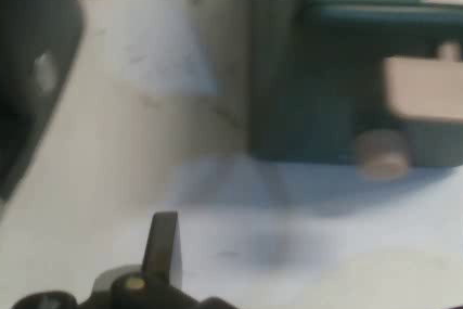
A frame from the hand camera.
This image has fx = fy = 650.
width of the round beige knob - 26 mm
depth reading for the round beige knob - 344 mm
